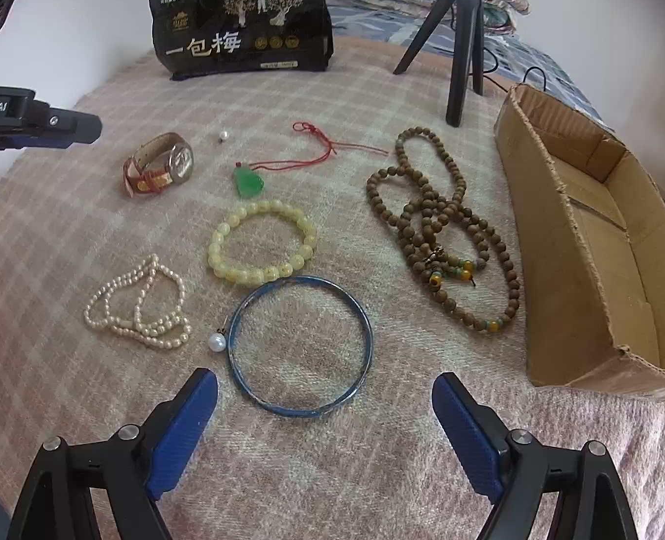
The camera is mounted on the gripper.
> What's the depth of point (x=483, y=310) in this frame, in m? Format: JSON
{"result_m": 0.148}
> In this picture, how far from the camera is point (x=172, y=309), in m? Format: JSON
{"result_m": 0.143}
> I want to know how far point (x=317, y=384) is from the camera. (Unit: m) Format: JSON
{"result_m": 0.127}
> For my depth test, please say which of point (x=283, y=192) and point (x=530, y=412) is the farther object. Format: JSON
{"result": "point (x=283, y=192)"}
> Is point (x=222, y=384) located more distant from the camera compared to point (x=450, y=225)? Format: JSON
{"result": false}
